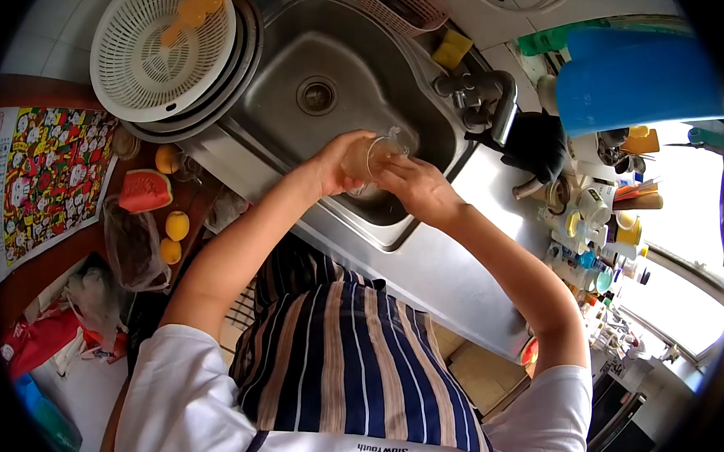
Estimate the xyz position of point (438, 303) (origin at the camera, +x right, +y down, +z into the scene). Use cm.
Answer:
(21.0, 21.4, 65.1)

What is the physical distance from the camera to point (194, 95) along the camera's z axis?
0.780ft

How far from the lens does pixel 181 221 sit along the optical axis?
506 millimetres

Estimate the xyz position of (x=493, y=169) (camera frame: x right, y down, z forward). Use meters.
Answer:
(0.590, -0.245, 0.995)

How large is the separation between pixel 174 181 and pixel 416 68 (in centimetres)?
62.0

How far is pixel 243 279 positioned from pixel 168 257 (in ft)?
1.306

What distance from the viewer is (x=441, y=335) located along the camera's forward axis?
183.3cm

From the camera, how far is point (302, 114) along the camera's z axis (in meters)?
0.586

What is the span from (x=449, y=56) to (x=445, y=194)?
0.330 m

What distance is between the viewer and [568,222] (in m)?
0.500

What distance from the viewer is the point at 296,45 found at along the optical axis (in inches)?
19.59

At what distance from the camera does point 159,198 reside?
43.2 cm

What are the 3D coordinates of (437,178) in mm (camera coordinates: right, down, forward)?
(105, -65, 335)

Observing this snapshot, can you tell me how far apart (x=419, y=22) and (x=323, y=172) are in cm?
38.9

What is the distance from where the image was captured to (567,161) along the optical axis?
0.461m

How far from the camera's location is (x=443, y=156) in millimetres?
572
